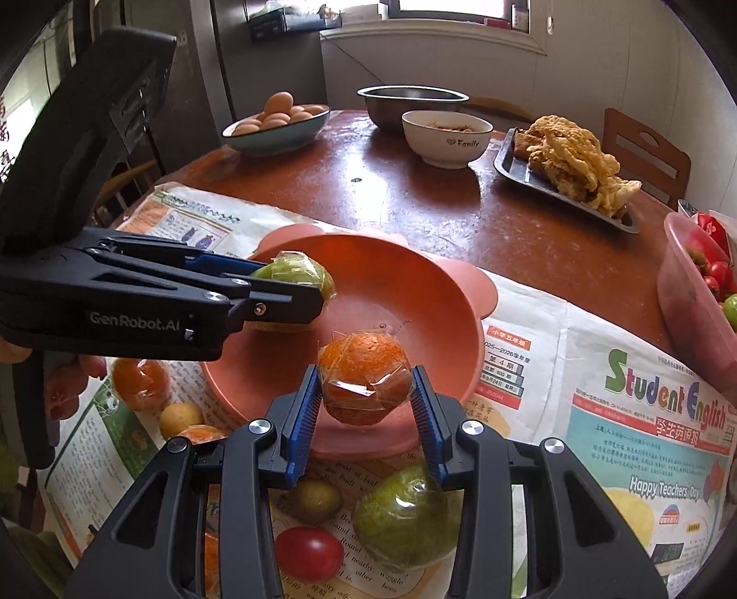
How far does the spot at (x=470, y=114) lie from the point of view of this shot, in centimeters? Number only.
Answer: 88.3
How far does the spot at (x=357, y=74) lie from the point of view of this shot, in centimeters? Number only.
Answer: 90.4
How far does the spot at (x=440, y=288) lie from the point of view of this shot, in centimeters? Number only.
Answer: 15.9
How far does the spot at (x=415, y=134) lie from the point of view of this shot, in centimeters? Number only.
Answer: 28.1
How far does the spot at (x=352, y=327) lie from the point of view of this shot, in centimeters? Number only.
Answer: 16.7
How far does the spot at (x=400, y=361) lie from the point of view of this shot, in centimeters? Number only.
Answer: 10.6
